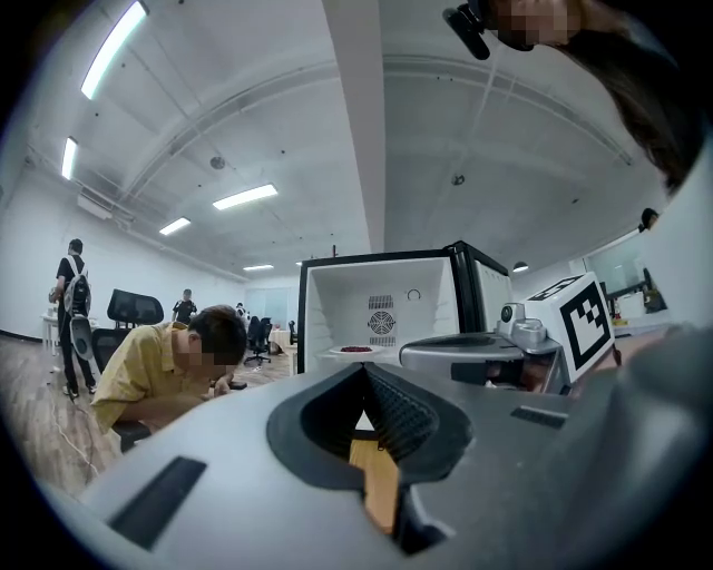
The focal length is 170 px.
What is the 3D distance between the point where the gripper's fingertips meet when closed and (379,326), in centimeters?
46.7

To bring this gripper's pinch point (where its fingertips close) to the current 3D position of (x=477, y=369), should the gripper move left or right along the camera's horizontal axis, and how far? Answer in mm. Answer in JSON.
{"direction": "right", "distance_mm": 80}

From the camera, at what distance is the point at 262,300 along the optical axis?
5.573 metres

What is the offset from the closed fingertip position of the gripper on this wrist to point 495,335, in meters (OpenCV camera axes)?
(0.130, 0.001, 0.028)

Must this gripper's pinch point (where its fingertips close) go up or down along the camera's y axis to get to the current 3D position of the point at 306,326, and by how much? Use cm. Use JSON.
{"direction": "down", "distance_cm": 6.0}

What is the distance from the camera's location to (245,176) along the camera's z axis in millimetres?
2442

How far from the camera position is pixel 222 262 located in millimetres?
5277

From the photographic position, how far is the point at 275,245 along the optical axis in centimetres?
494.9

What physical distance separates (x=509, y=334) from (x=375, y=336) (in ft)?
1.549

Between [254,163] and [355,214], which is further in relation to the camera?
[355,214]

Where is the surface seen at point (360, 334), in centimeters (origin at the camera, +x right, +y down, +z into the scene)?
(0.8, 18.6, 57.8)

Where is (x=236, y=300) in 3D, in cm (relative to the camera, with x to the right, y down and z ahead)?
(-471.8, 69.5, 568.5)

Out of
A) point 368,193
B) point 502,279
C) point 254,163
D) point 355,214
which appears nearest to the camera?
point 502,279

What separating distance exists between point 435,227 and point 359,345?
12.904ft

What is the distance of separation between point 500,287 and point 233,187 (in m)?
4.085

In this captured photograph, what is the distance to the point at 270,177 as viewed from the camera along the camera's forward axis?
2.596m

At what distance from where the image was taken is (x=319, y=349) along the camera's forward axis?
1.496 feet

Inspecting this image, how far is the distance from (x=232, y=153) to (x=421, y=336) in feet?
11.409

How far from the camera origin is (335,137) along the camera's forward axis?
2028mm

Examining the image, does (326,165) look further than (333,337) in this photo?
Yes

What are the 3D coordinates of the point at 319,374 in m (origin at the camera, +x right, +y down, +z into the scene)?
(-0.022, 0.053, 0.088)

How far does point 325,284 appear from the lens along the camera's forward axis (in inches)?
20.31

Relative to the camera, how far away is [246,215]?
3.448m

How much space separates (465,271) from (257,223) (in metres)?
4.692

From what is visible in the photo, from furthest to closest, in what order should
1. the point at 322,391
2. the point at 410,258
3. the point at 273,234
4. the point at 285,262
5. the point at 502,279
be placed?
the point at 285,262 > the point at 273,234 > the point at 502,279 > the point at 410,258 > the point at 322,391

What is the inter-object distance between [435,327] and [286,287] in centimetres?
573.7

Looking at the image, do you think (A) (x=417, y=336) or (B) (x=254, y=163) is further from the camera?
(B) (x=254, y=163)
